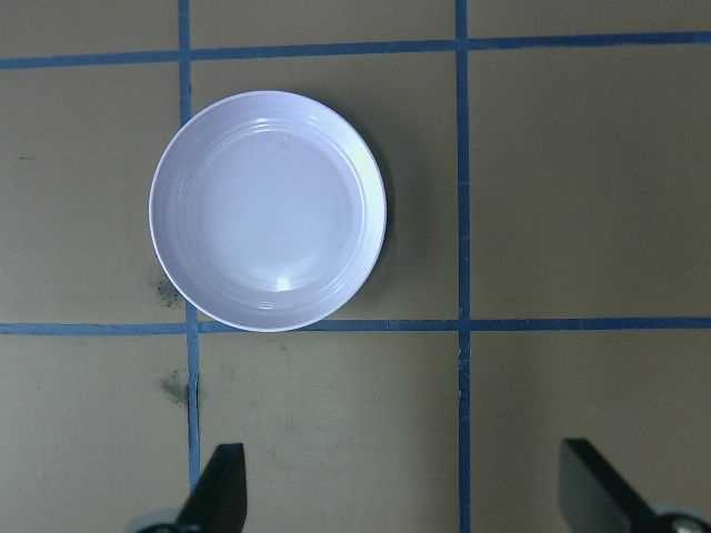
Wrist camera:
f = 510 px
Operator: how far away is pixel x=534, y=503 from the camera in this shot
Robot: 443 mm
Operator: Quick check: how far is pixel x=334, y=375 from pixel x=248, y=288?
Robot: 108 mm
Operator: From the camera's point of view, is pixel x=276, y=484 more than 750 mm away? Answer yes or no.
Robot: no
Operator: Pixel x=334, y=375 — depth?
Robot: 449 mm
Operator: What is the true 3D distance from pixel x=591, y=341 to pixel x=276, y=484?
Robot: 301 mm
